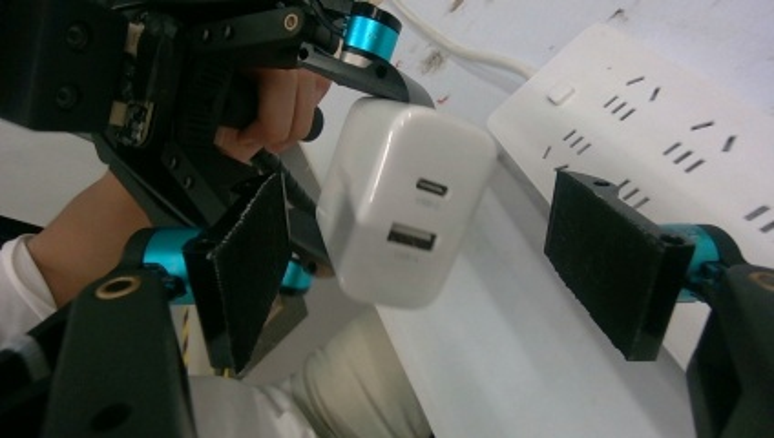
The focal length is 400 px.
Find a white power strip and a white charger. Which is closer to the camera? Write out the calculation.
White power strip: pixel (616, 117), depth: about 19.8 cm
White charger: pixel (415, 157), depth: about 8.6 cm
Comparison: 8.6 < 19.8
Closer to the camera: white charger
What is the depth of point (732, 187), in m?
0.155
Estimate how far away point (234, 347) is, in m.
0.078
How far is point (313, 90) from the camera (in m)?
0.205
